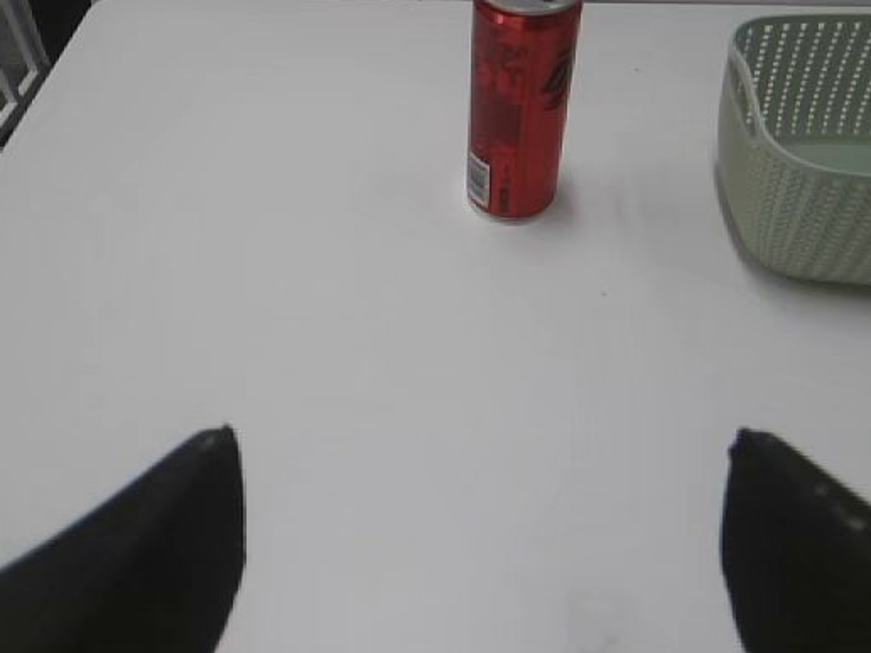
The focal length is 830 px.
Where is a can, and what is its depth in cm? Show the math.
Location: (522, 90)
Edge pixels: (472, 87), (568, 90)
Size in pixels = sqrt((568 - 472)^2 + (90 - 87)^2) = 96 px
Real size ≈ 5.3 cm
Distance = focal length * real size / size in pixels = 830 * 5.3 / 96 = 45.8 cm
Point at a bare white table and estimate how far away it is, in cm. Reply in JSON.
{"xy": [313, 328], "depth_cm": 45.4}
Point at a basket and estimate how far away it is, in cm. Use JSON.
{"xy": [868, 149], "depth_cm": 55.4}
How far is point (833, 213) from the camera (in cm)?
42.1
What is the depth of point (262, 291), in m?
0.474
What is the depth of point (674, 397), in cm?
42.4
